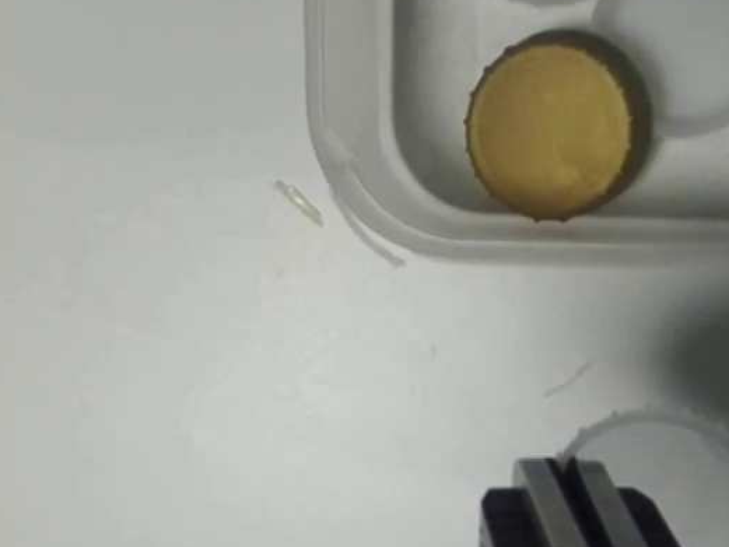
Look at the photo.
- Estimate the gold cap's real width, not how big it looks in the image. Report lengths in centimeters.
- 3.9 centimetres
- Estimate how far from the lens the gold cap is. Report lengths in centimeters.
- 20.2 centimetres
